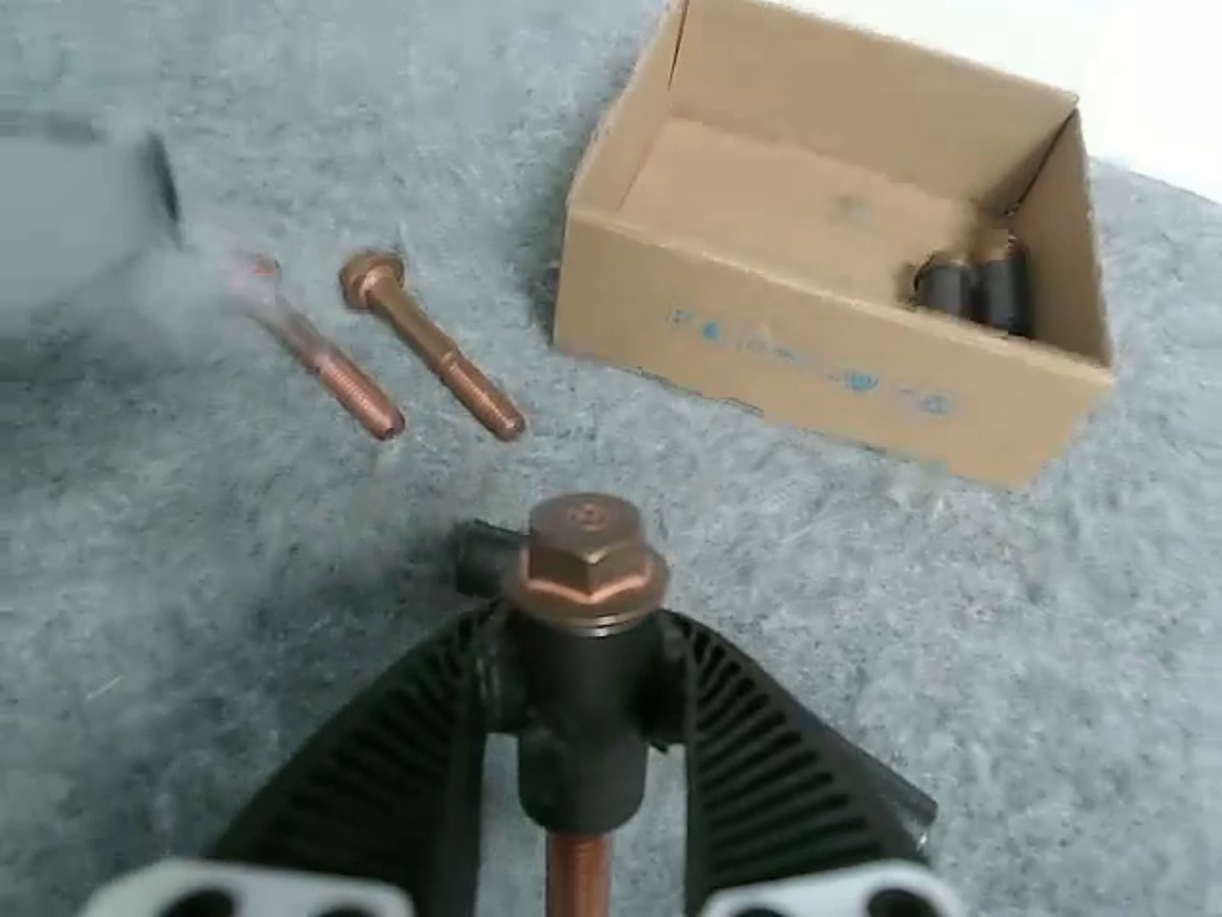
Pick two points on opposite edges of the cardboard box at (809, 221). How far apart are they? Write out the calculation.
Real size ≈ 15.5 cm
Edges: (586, 152), (1104, 312)
Apparent size = √((1104 - 586)² + (312 - 152)²) = 542 px
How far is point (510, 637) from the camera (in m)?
0.106
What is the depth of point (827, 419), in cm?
26.0
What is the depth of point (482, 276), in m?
0.284
